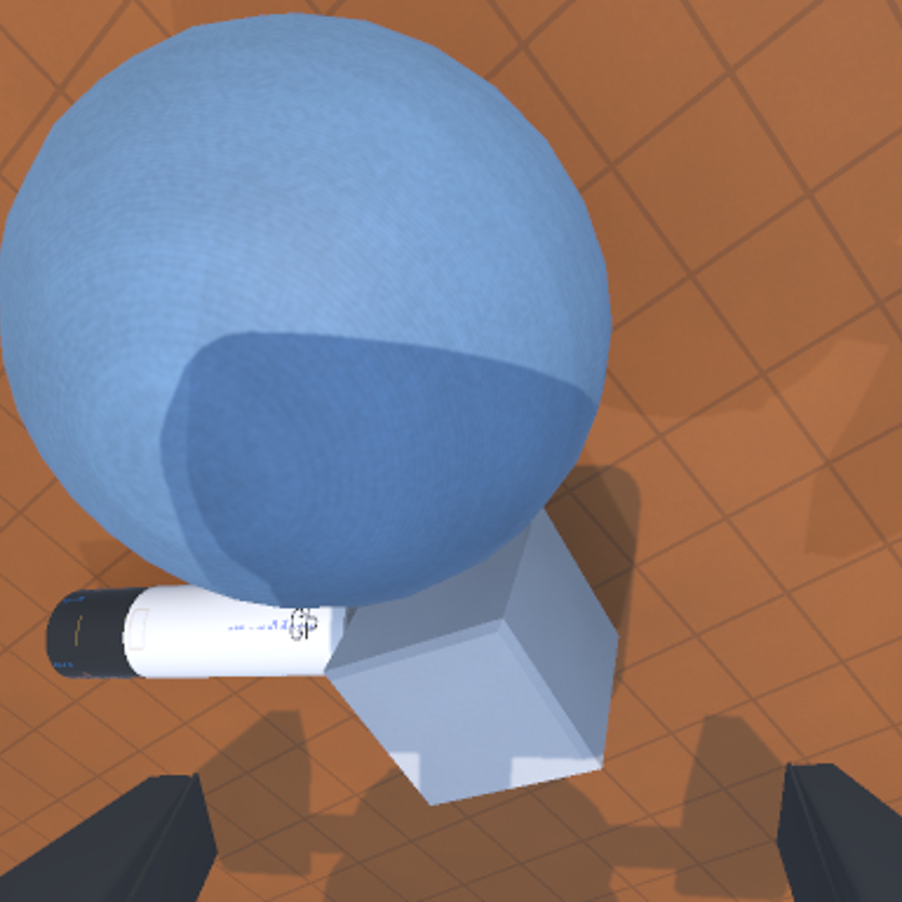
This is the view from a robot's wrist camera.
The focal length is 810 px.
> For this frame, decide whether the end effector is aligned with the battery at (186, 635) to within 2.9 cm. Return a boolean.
False
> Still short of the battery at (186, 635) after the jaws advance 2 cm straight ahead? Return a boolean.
True
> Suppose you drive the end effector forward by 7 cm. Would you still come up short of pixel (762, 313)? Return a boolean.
False
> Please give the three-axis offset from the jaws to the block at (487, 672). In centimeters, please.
0.1 cm left, 1.7 cm up, 1.0 cm forward.
